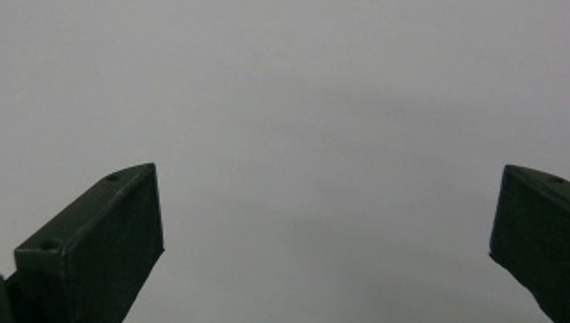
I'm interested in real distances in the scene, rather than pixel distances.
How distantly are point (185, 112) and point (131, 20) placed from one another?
8.4 centimetres

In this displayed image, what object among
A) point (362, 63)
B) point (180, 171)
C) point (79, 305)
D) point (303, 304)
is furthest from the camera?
point (362, 63)

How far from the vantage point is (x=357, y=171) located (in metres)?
0.160

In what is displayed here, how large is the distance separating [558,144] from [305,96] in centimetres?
11.0

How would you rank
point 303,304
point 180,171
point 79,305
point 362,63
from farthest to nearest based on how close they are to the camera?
1. point 362,63
2. point 180,171
3. point 303,304
4. point 79,305

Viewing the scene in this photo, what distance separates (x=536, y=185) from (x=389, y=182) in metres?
0.075

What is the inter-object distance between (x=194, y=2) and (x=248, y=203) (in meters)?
0.140

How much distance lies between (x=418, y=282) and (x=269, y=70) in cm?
11.9

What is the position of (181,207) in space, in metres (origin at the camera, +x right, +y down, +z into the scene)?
(-0.041, 0.018, 0.156)

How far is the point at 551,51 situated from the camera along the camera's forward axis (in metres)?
0.190

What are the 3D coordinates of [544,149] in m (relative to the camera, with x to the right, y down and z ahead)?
(0.108, -0.005, 0.159)

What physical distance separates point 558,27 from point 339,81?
0.121m

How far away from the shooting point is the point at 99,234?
0.069 metres

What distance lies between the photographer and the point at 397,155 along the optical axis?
163 mm

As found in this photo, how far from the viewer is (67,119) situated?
7.33 inches

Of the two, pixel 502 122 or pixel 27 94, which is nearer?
pixel 502 122

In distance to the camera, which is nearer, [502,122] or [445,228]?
[445,228]

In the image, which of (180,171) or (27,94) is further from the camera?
(27,94)

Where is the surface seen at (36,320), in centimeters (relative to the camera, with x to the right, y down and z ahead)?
(-3.9, 2.5, 6.2)

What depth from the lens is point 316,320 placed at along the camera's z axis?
0.426 feet

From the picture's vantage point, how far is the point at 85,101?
19.2 centimetres

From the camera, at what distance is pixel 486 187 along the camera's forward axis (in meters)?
0.152

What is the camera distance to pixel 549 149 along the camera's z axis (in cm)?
15.9
